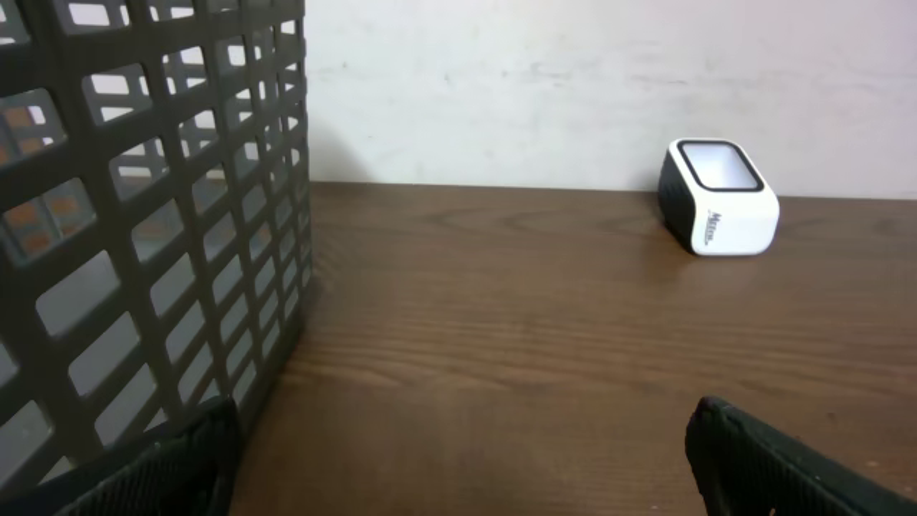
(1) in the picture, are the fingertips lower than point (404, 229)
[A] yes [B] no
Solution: [A]
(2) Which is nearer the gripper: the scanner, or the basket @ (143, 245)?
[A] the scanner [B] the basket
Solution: [B]
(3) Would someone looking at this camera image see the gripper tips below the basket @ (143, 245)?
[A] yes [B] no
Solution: [A]
